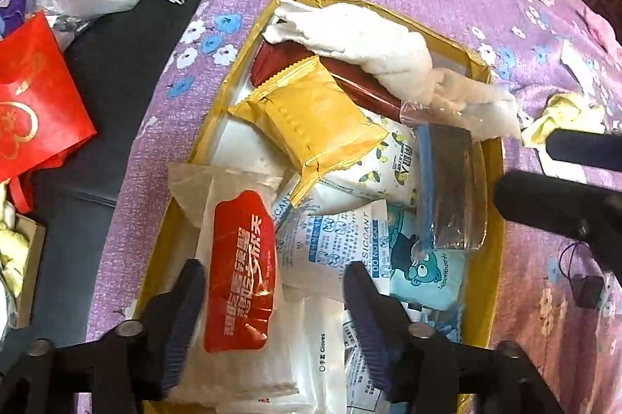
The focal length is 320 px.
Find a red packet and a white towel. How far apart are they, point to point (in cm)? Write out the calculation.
Red packet: at (242, 268), depth ≈ 14.3 cm
White towel: at (382, 54), depth ≈ 17.2 cm
Difference in the image plane ≈ 14.1 cm
Depth difference = 17.2 - 14.3 = 2.9 cm
Distance = √(difference in the image plane² + depth difference²) = √(14.1² + 2.9²) = 14.4 cm
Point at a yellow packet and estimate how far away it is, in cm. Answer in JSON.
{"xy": [313, 117], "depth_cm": 16.4}
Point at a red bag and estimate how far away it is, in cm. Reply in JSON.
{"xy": [15, 112], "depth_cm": 39.5}
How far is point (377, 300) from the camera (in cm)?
9.0
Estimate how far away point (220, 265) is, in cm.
13.6
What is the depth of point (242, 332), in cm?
13.7
